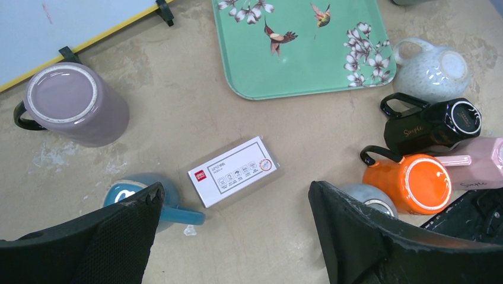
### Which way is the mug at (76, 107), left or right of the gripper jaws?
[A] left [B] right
A

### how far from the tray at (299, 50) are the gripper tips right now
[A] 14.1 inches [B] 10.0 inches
A

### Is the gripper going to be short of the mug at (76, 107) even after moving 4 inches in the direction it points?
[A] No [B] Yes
B

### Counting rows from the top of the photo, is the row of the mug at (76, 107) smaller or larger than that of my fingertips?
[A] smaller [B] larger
A

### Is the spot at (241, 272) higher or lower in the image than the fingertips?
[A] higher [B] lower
B

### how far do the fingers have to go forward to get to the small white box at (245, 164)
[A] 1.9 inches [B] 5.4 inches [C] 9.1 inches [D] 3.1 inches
B

